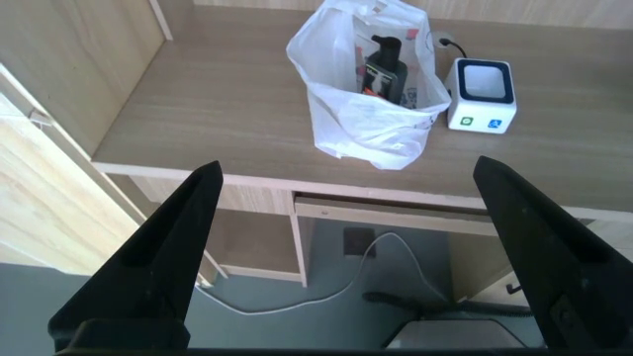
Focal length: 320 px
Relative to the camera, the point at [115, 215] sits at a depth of 64.0 cm.
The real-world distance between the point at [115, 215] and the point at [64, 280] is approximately 75.5 cm.
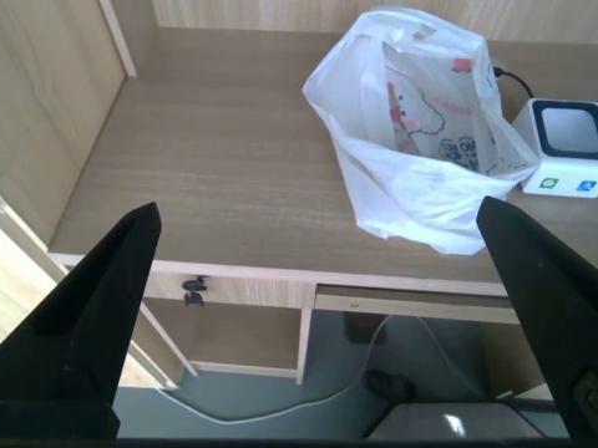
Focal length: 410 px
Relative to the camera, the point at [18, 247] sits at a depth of 41.9 cm.
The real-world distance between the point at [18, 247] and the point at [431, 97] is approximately 56.3 cm.
